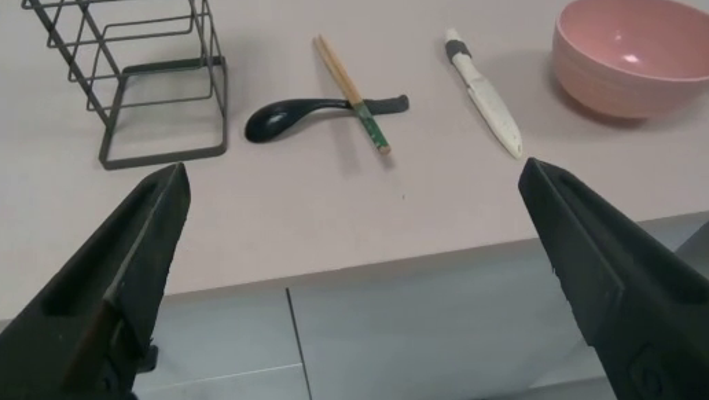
range to the point at [623, 249]:
9.4 cm
point-to-point distance the spoon at pixel [278, 118]–the point at [367, 253]:
15.1 cm
the point at [149, 120] or the point at [359, 371] nearer camera:
the point at [149, 120]
the spoon at pixel [278, 118] z distance from camera:
40.0 cm
